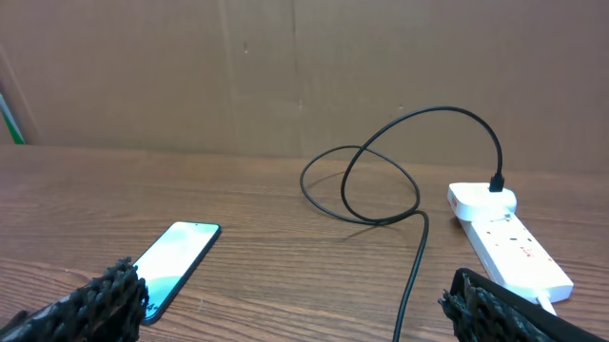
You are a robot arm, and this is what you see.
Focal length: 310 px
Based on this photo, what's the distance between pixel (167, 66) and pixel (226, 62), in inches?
Approx. 6 in

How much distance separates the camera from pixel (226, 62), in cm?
Approx. 61 cm

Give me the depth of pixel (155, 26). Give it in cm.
Approx. 62 cm

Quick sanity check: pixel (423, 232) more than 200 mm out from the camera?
Yes

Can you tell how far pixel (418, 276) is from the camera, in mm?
Approx. 334 mm

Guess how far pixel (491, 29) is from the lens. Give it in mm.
Approx. 478 mm

